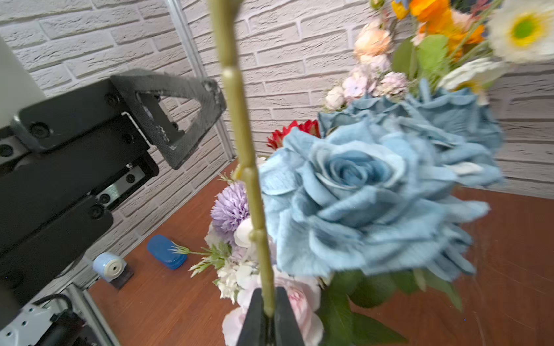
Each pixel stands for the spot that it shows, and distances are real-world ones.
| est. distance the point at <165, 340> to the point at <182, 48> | 89.3 cm. |
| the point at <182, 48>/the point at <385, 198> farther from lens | The point at <182, 48>. |
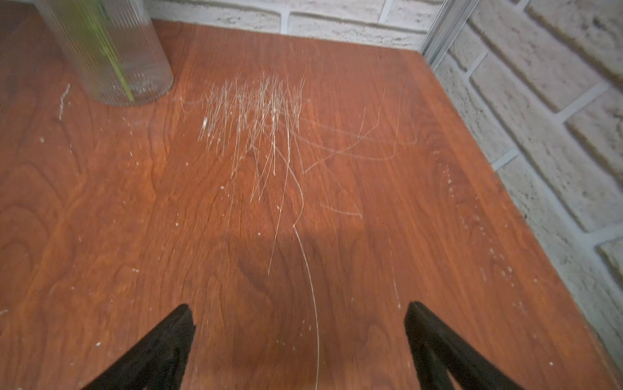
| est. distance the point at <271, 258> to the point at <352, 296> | 7.2 cm. |
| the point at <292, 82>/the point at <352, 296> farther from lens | The point at <292, 82>. |
